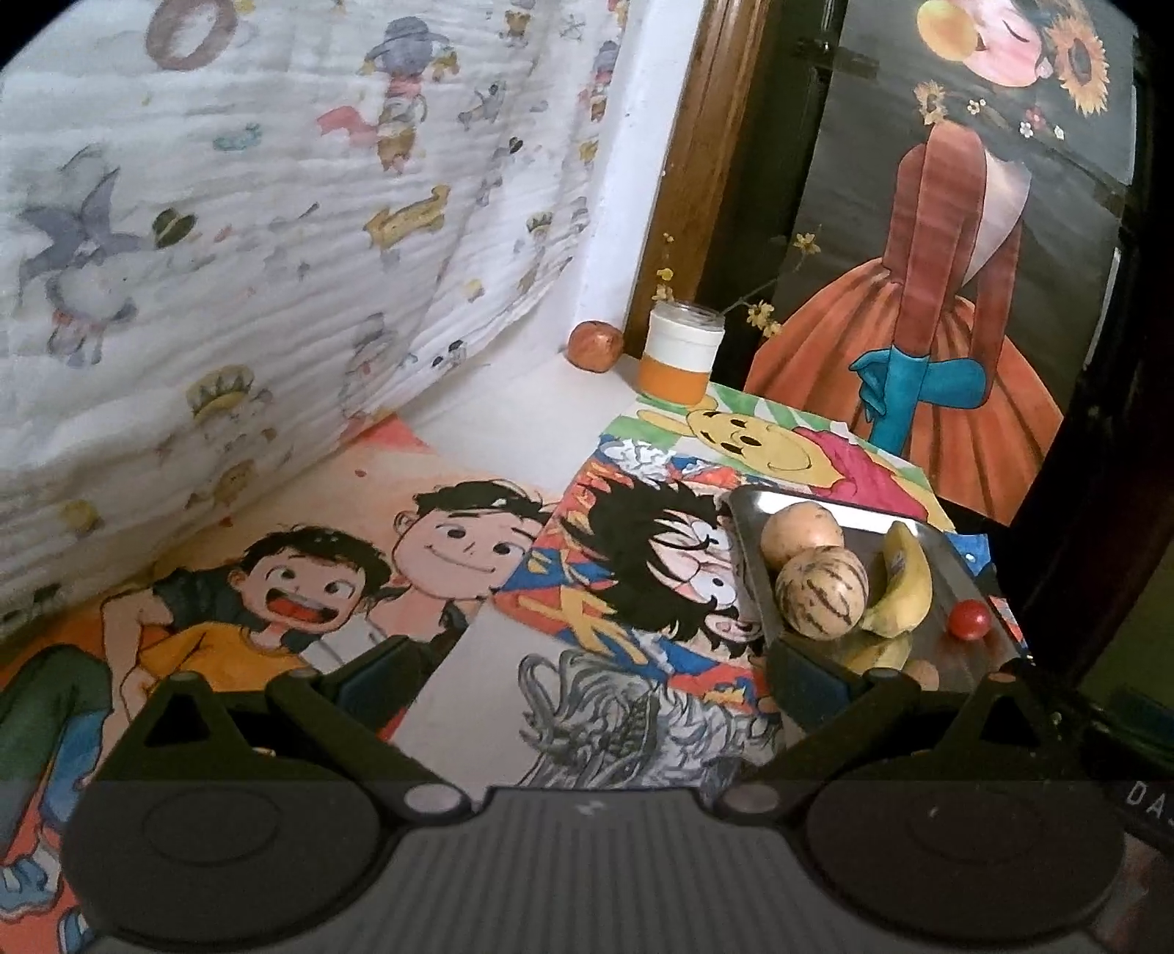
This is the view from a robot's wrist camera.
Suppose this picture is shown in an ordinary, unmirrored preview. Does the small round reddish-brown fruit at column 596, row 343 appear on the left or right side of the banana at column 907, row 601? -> left
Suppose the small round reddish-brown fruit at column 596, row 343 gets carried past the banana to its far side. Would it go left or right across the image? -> right
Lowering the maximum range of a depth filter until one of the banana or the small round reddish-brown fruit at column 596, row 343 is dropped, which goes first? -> the small round reddish-brown fruit
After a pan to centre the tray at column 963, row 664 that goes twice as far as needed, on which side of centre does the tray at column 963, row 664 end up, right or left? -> left
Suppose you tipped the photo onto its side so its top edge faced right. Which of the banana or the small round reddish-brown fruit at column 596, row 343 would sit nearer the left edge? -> the banana
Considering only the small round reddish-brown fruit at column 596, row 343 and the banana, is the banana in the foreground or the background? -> the foreground
